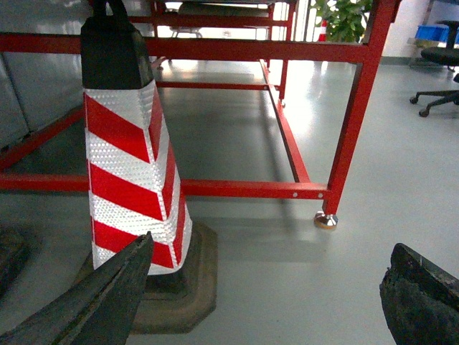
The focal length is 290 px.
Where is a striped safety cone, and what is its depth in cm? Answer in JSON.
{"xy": [136, 195], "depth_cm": 57.9}
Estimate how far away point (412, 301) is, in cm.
8.3
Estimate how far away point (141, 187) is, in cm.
57.1
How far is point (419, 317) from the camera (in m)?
0.080
